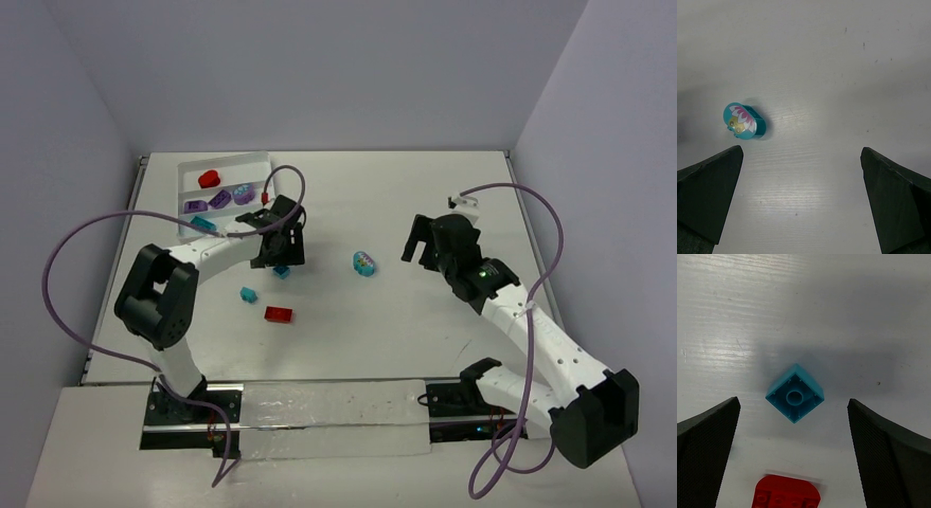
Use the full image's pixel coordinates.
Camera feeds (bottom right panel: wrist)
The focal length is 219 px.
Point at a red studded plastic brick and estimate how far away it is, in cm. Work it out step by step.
Position in the image: (786, 496)
Edges: (754, 491), (818, 491)
Span in the image = 818 - 754 = 64 px
Actual span ≈ 6.1 cm
Depth = focal length * actual span / span in the image = 219 * 6.1 / 64 = 20.9 cm
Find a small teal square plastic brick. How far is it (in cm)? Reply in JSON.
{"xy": [795, 393], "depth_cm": 17.0}
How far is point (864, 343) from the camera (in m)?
0.17
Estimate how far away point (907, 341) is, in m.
0.17
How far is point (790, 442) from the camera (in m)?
0.20
